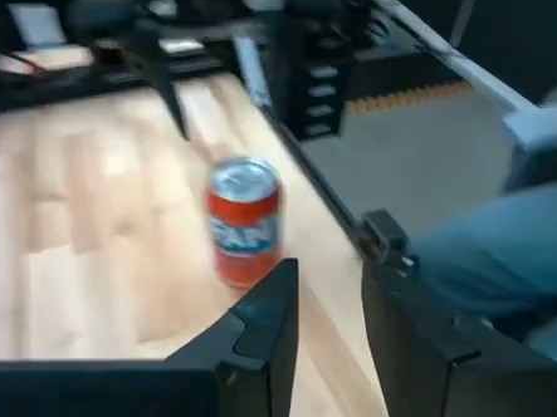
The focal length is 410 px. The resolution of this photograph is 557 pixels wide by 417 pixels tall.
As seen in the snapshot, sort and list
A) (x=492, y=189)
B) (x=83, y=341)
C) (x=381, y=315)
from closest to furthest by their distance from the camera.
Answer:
(x=381, y=315) → (x=83, y=341) → (x=492, y=189)

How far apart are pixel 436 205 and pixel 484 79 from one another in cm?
110.9

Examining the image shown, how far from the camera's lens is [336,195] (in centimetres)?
49.8

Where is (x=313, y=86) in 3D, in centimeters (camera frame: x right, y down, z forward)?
(6.6, -23.0, 75.9)

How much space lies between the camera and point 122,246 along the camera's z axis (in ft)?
1.419

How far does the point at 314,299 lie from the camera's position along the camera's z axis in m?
0.393

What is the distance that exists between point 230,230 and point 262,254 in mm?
43

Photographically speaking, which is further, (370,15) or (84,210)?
(370,15)

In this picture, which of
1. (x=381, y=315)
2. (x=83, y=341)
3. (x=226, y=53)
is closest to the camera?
(x=381, y=315)

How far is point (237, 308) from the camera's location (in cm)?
7.6

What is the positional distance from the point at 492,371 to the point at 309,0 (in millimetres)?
310

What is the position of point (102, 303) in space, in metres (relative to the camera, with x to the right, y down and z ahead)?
(-0.164, 0.089, 0.386)

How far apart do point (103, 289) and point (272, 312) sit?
36.8 centimetres

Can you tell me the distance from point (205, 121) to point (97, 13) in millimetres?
321

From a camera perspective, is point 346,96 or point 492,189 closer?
point 346,96

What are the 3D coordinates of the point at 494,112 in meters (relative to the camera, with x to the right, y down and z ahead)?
(1.166, -0.519, 2.138)

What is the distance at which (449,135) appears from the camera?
6.482 feet

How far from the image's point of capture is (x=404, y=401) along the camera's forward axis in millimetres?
76

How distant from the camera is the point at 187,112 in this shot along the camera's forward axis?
60.7cm

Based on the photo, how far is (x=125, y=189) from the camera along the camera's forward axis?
1.615ft

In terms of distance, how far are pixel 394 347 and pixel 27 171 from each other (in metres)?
0.544

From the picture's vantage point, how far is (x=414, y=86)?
2.275 metres
